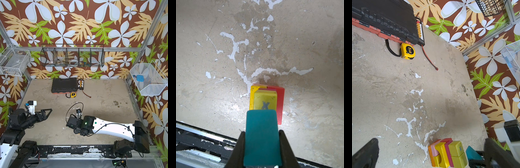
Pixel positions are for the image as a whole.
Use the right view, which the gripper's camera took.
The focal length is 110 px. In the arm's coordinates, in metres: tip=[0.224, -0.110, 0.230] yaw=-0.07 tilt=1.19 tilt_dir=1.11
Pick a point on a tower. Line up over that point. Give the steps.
Tower: at (446, 152)
Where the gripper would land: (359, 153)
Offset right in the image ≈ 0.215 m
Offset up in the image ≈ 0.001 m
Image right, in the arm's axes = (cos(yaw), sin(yaw)) = (cos(-0.07), sin(-0.07)) = (0.998, -0.070)
Image up, in the arm's axes = (-sin(yaw), cos(yaw)) = (0.070, 0.998)
Move = offset right · image right + offset up · image up = 0.215 · (0.998, -0.070) + 0.001 · (0.070, 0.998) = (0.215, -0.014) m
Target = tip + move = (0.224, -0.110) + (0.215, -0.014) = (0.439, -0.124) m
Distance to move = √(0.215² + (-0.014)²) = 0.215 m
Lined up to begin with (within 0.02 m)? 0.215 ≥ 0.02, so no
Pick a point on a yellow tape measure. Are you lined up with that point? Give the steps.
Yellow tape measure: at (407, 51)
Where the gripper would land: (359, 153)
Offset right in the image ≈ 0.061 m
Offset up in the image ≈ 0.312 m
Image right, in the arm's axes = (cos(yaw), sin(yaw)) = (cos(-0.07), sin(-0.07)) = (0.998, -0.070)
Image up, in the arm's axes = (-sin(yaw), cos(yaw)) = (0.070, 0.998)
Move = offset right · image right + offset up · image up = 0.061 · (0.998, -0.070) + 0.312 · (0.070, 0.998) = (0.083, 0.307) m
Target = tip + move = (0.224, -0.110) + (0.083, 0.307) = (0.307, 0.197) m
Distance to move = √(0.083² + 0.307²) = 0.318 m
Lined up (within 0.02 m)? 0.318 ≥ 0.02, so no
